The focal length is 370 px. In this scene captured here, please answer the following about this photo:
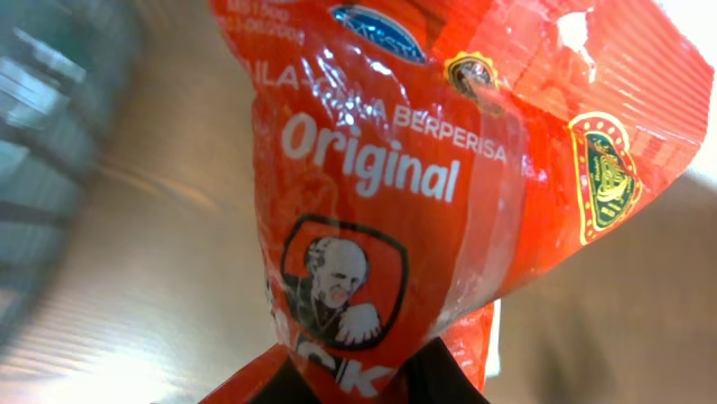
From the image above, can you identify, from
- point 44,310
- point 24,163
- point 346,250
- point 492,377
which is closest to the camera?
point 346,250

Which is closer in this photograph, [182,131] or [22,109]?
[22,109]

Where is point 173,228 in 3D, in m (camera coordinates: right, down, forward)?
(-0.193, 0.027, 0.372)

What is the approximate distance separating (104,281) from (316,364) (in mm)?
369

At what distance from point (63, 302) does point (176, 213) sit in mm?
123

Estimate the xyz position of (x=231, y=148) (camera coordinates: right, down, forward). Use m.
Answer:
(-0.144, -0.059, 0.403)

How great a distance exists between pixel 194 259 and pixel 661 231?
0.840m

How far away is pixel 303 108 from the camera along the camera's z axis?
64mm

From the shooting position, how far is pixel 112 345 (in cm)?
34.0

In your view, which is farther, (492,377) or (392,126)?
(492,377)

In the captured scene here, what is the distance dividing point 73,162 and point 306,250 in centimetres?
37.1

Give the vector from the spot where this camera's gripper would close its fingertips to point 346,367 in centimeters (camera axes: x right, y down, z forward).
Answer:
(-0.2, -0.5, -3.2)

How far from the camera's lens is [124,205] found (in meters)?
0.357

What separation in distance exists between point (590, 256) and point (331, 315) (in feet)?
2.272

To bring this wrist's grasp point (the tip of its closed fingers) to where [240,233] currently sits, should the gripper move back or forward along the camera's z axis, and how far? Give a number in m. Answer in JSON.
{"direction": "forward", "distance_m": 0.302}

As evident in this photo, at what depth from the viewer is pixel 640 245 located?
2.239 feet

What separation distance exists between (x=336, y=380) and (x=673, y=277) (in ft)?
2.986

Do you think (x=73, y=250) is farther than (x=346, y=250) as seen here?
Yes

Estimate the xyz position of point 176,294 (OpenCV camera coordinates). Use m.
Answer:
(-0.187, 0.093, 0.366)

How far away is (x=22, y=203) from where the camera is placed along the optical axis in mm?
299

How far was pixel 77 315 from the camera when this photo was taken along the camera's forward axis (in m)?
0.332

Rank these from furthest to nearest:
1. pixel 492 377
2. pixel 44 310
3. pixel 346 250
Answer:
pixel 492 377 > pixel 44 310 > pixel 346 250

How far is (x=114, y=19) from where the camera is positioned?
0.364m

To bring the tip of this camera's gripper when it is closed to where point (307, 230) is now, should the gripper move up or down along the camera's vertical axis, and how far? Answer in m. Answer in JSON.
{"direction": "up", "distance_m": 0.029}

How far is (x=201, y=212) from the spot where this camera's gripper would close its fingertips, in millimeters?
335

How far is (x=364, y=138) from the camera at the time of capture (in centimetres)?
6.5

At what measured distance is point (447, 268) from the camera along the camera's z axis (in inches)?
2.80
